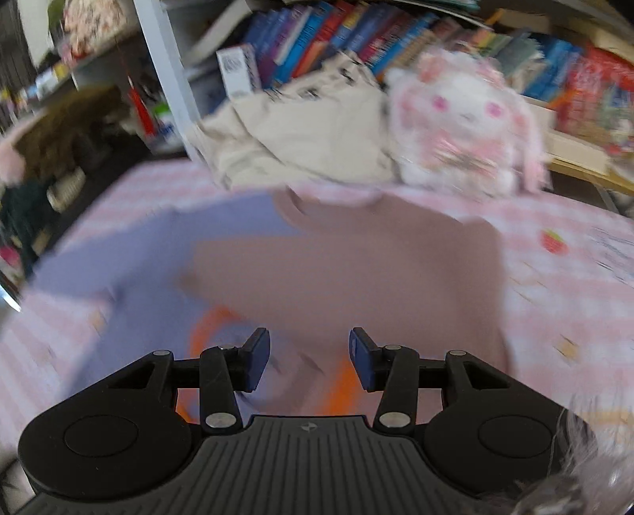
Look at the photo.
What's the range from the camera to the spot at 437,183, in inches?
approximately 12.6 inches
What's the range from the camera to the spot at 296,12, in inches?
approximately 12.9 inches
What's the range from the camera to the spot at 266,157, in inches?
approximately 15.5 inches
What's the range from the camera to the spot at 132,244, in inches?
approximately 14.0 inches
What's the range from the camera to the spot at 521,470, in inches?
approximately 1.3 inches
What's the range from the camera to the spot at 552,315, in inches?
approximately 7.9 inches
